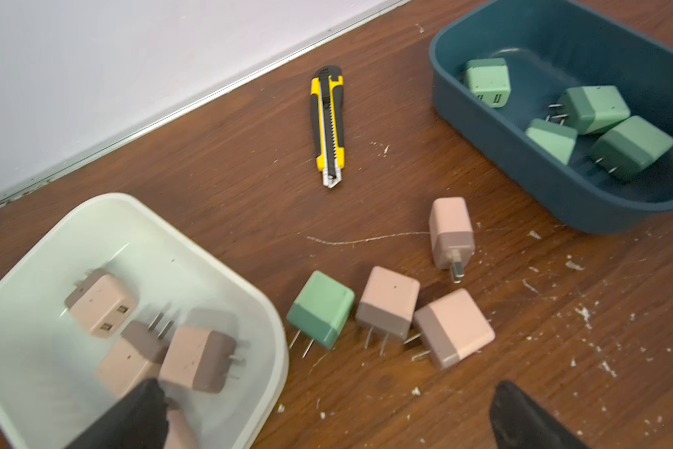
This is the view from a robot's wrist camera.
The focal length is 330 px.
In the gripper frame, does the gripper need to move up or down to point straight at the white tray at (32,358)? down
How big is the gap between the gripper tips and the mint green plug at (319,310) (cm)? approx. 17.4 cm
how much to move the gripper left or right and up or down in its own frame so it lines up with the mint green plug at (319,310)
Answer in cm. 0.2 cm left / 10.8 cm down
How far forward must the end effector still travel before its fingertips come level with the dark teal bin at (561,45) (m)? approx. 0.329 m
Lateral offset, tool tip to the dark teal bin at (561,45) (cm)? 25.9 cm right
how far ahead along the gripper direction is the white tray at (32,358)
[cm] approx. 14.0 cm
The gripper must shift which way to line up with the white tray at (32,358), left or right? left
